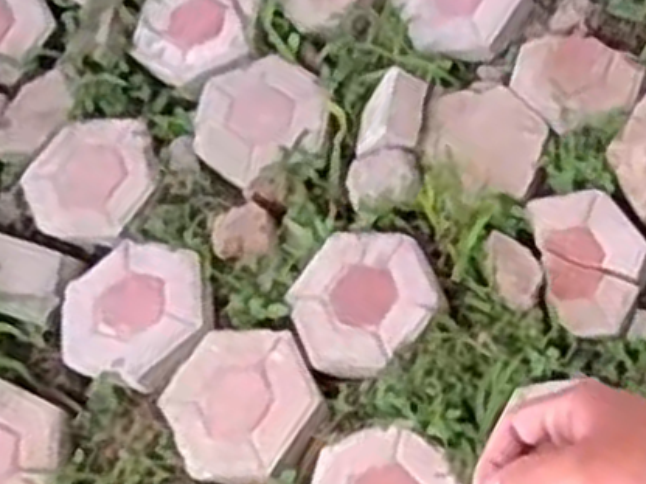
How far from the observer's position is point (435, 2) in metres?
1.71

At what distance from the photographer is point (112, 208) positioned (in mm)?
1724

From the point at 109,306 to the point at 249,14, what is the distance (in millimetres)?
484

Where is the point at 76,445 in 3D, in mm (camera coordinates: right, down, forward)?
(-312, 266, 1618)

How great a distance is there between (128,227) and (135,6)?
1.221 feet

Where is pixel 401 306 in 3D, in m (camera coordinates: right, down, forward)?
(0.107, 0.086, 1.548)

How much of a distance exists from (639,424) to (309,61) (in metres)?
1.30

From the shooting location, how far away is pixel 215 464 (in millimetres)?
1547

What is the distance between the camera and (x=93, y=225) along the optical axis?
1.72m

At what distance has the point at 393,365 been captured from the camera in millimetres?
1521

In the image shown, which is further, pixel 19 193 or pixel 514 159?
pixel 19 193

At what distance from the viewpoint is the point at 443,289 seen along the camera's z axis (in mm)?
1558

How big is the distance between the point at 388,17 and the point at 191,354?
0.56 m

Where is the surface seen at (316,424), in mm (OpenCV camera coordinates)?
(-4, 236, 1533)

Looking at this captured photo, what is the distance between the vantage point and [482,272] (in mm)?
1559

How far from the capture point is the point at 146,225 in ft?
5.57

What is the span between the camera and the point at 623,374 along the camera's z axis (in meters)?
1.46

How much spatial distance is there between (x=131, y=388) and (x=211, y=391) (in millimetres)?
113

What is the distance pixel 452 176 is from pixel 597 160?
20.7 centimetres
